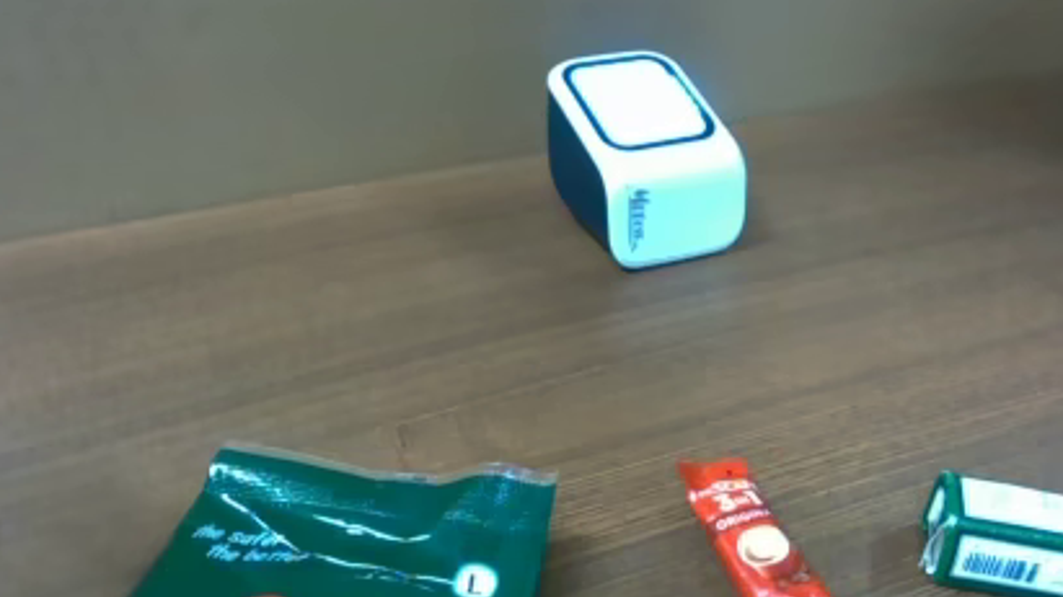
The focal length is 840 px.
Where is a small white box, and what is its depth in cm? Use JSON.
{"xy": [640, 146], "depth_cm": 46.6}
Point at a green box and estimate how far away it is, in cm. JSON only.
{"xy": [1025, 544], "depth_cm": 28.1}
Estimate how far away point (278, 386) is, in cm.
40.5
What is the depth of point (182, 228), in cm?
54.0
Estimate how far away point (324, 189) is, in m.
0.583
